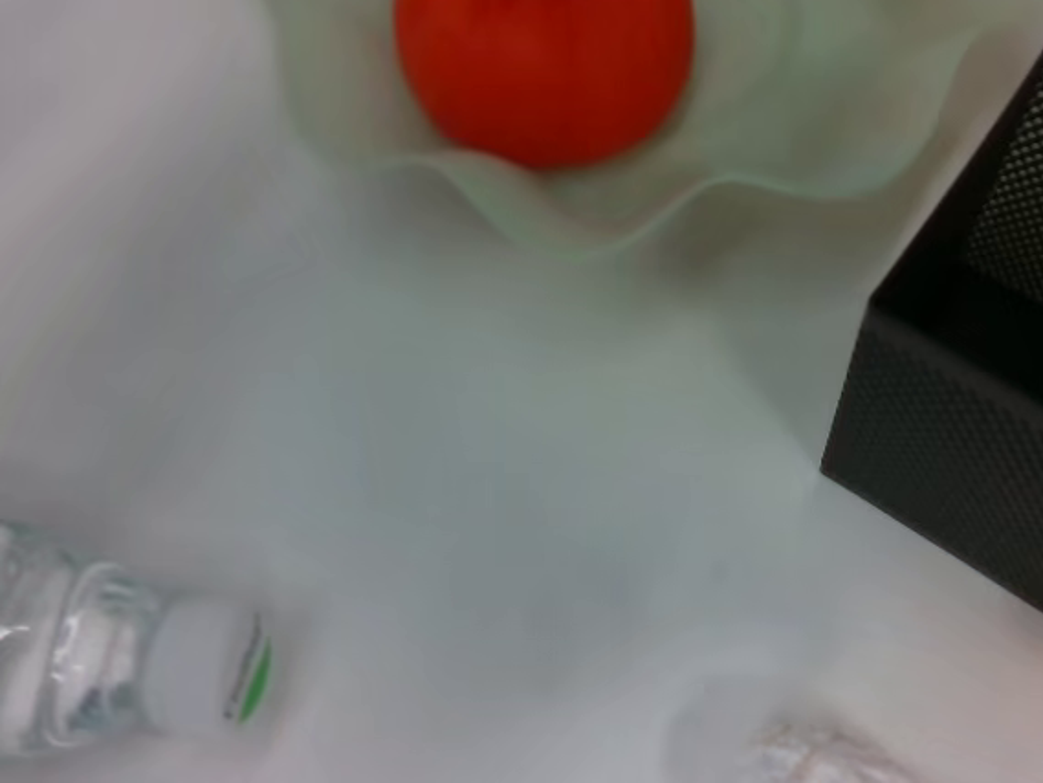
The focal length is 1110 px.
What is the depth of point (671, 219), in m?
0.322
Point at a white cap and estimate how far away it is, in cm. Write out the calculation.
Position in the image: (209, 655)
Endpoints: (148, 659), (267, 679)
Size in pixels = √((267 - 148)² + (679 - 659)²) = 121 px
Actual size ≈ 2.7 cm
Depth = focal length · actual size / size in pixels = 1110 · 2.7 / 121 = 24.8 cm
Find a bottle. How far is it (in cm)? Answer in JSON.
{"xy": [107, 655], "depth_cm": 26.2}
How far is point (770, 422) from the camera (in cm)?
29.6
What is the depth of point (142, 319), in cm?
33.0
